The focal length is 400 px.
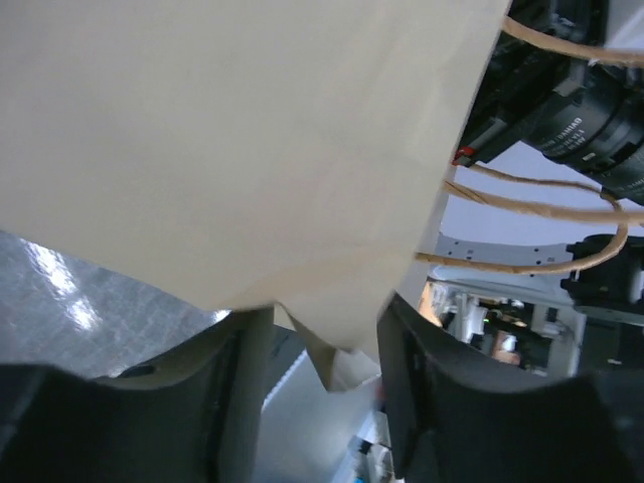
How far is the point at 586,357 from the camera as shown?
1011 millimetres

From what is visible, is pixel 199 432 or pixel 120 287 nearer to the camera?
pixel 199 432

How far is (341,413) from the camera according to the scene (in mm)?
774

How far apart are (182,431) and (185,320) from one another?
372mm

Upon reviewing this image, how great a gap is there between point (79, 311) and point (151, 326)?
71 mm

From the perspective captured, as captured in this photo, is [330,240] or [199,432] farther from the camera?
[330,240]

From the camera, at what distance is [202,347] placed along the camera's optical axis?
87mm

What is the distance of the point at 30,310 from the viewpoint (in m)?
0.282

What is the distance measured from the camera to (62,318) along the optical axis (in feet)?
0.990

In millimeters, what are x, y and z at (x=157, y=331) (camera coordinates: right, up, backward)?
(-164, -86, -379)

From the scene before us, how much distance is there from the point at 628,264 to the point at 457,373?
491 mm

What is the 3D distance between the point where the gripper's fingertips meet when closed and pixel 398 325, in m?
0.049

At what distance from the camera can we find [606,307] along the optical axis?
0.441 m

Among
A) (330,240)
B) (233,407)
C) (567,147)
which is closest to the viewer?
(233,407)

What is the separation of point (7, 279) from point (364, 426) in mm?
802

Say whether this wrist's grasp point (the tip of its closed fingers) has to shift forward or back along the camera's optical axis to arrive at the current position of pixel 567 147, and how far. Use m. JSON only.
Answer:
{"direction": "forward", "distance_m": 0.067}

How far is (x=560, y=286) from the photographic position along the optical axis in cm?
47.9

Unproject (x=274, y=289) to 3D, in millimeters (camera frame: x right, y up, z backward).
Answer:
(-18, -16, -135)

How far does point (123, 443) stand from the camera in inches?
1.92

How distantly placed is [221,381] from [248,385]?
1.11 inches

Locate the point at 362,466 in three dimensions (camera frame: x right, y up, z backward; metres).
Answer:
(0.080, -0.512, -0.896)

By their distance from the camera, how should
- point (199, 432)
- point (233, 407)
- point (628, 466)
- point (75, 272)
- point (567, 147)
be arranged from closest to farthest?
point (628, 466) < point (199, 432) < point (233, 407) < point (567, 147) < point (75, 272)

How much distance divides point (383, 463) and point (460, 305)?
2.500 ft

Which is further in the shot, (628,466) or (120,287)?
(120,287)

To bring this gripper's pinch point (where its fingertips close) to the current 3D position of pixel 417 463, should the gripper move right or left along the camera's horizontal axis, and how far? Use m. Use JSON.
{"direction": "right", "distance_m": 0.021}

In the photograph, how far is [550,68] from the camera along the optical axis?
0.183m

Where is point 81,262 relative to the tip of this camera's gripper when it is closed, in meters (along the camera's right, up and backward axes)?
(-0.192, 0.003, -0.158)
